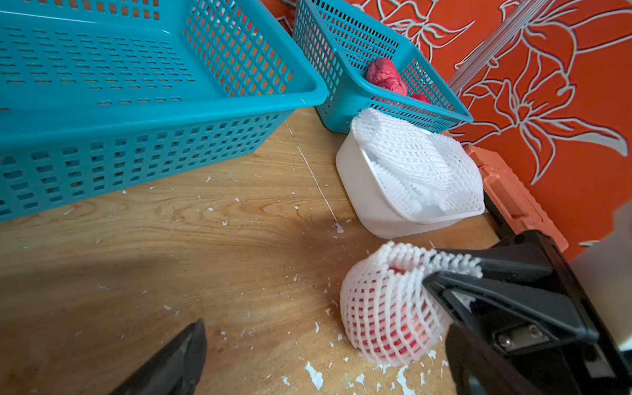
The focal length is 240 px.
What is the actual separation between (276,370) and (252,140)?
18.7cm

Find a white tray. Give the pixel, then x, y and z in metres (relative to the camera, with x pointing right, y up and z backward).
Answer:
(367, 196), at (0.062, 0.001, -0.287)

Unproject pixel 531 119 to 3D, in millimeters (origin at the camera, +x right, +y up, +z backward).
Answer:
(570, 193, -616)

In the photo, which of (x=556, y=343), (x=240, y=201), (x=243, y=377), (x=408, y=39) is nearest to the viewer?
(x=556, y=343)

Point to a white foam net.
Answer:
[385, 318]

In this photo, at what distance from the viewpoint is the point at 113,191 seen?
0.627ft

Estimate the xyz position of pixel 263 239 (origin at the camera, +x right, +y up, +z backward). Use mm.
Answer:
(-50, -37, -237)

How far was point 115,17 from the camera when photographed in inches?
10.96

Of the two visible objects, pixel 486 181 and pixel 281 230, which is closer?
pixel 281 230

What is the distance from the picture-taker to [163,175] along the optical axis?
0.696 ft

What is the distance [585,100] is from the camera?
53.3 centimetres

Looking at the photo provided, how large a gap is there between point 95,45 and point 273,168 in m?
0.210

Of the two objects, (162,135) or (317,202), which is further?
(317,202)

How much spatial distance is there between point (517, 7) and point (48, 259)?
3.190 feet

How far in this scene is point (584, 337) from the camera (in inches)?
5.02

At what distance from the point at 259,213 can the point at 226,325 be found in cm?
9.9

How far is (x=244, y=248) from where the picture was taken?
0.734 feet

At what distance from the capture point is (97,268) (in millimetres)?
169

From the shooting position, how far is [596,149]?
1.708 ft
